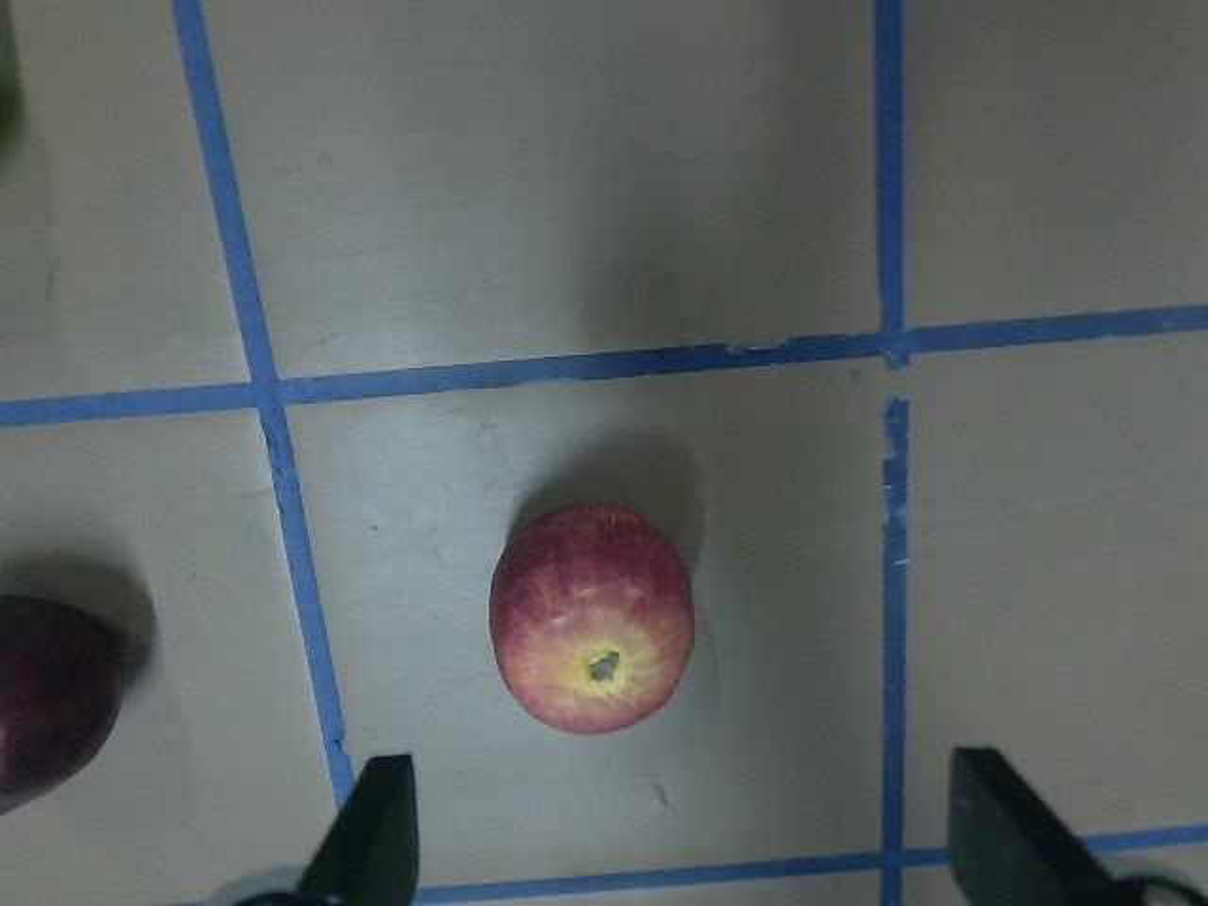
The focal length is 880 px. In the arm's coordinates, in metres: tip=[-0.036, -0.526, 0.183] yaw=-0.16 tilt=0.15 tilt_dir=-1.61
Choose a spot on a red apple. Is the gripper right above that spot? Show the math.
Red apple: pixel (593, 631)
Going straight down, the gripper lands at: (634, 477)
Offset right in the image ≈ -0.017 m
Offset up in the image ≈ -0.033 m
Image right, in the arm's axes = (cos(yaw), sin(yaw)) = (cos(-0.16), sin(-0.16)) = (0.987, -0.159)
Image up, in the arm's axes = (-sin(yaw), cos(yaw)) = (0.159, 0.987)
Move = offset right * image right + offset up * image up = -0.017 * (0.987, -0.159) + (-0.033) * (0.159, 0.987) = (-0.022, -0.030) m
Goal = tip + move = (-0.036, -0.526) + (-0.022, -0.030) = (-0.058, -0.556) m
Length of the move = sqrt((-0.022)^2 + (-0.030)^2) = 0.037 m
Lined up (within 0.02 m)? 0.037 >= 0.02, so no
